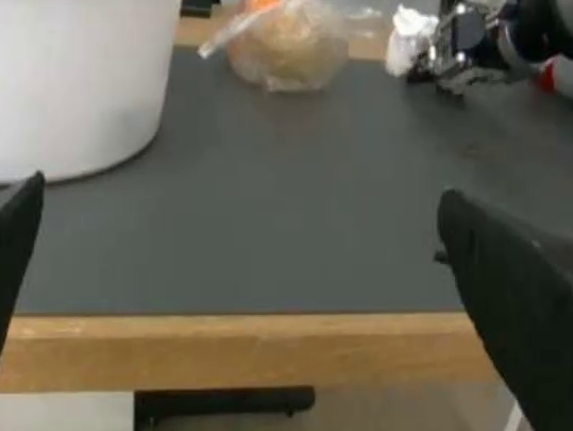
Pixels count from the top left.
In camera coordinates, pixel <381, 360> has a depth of 24.0 cm.
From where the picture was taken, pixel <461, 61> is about 47.4 cm away.
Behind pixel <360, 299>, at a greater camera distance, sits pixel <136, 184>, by 4.5 cm.
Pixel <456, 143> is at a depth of 42.4 cm.
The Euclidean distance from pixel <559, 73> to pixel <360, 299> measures 43.0 cm.
